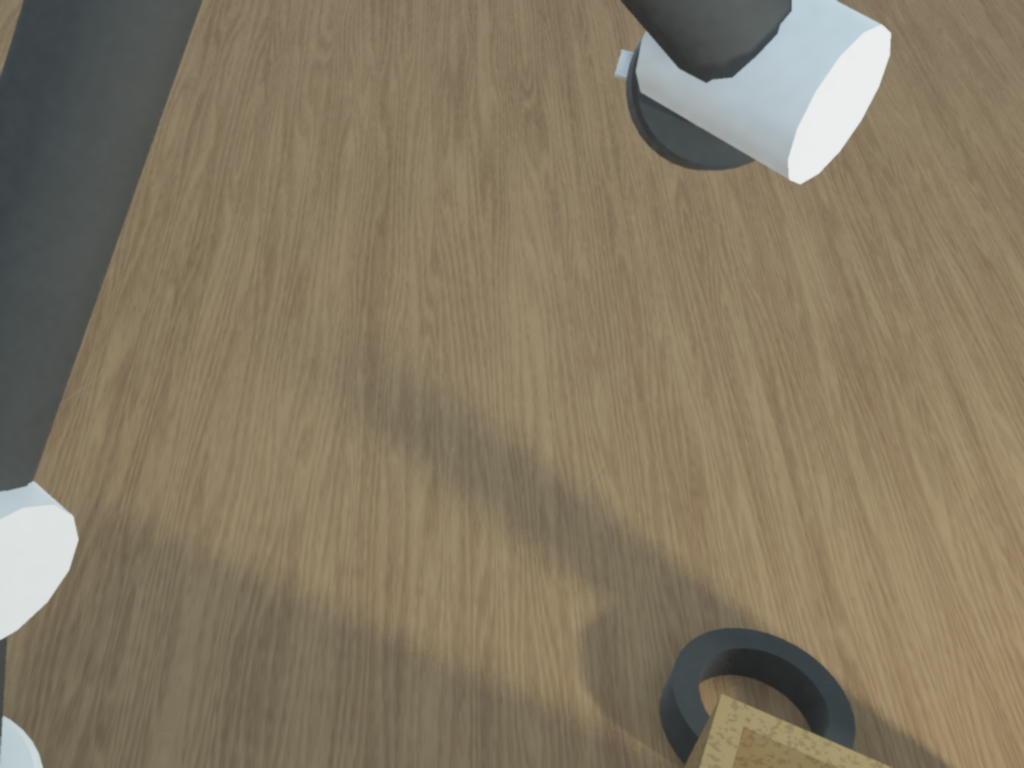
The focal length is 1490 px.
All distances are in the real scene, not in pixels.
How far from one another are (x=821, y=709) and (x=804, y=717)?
0.019m

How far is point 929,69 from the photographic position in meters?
1.668

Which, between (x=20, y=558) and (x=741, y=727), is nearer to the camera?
(x=20, y=558)

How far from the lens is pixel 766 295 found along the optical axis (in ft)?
3.962

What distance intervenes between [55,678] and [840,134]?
467 millimetres

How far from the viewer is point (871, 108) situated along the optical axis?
1546 millimetres

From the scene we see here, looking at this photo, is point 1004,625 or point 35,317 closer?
point 35,317

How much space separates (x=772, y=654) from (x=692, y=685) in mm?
62

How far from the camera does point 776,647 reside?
2.828ft

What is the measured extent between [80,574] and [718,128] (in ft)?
1.441

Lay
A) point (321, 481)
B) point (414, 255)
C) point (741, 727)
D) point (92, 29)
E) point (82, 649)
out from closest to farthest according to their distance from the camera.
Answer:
point (92, 29) < point (741, 727) < point (82, 649) < point (321, 481) < point (414, 255)

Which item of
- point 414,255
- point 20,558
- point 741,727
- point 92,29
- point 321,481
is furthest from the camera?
point 414,255

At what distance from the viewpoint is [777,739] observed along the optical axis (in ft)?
2.224

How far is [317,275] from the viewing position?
1.077 metres

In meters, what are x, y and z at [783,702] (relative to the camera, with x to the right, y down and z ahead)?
(0.158, 0.185, 0.863)

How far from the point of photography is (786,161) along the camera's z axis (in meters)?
0.564

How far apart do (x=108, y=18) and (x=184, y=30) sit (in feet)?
0.089

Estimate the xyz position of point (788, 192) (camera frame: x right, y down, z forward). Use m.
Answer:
(0.252, -0.175, 1.356)

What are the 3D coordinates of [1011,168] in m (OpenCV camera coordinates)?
(0.509, -0.220, 1.516)

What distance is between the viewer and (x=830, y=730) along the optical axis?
0.822 m

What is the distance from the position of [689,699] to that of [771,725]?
0.438 ft

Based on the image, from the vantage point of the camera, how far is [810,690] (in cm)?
85.0
